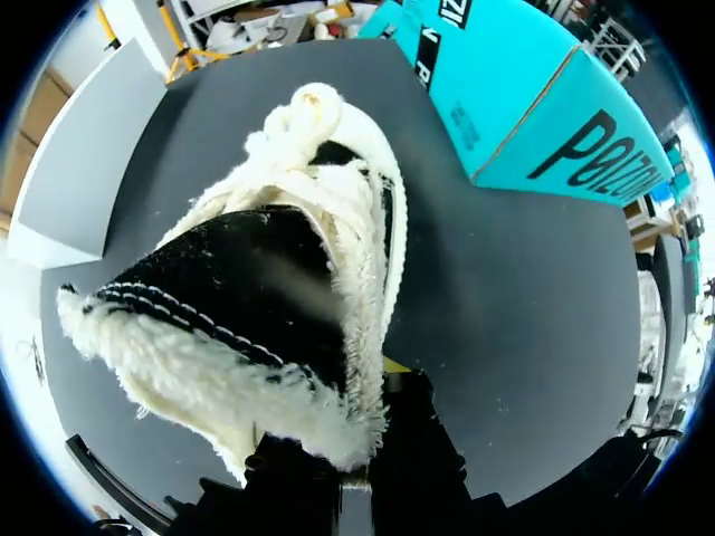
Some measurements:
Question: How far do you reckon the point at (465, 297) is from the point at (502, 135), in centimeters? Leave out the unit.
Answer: 12.0

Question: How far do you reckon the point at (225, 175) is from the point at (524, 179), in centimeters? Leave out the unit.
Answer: 26.5

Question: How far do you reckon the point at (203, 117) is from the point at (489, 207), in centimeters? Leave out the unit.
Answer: 31.8

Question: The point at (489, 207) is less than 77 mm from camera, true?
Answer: No

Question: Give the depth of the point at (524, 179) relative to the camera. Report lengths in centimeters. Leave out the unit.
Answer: 16.1

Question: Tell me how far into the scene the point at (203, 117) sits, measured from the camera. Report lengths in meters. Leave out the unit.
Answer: 0.192

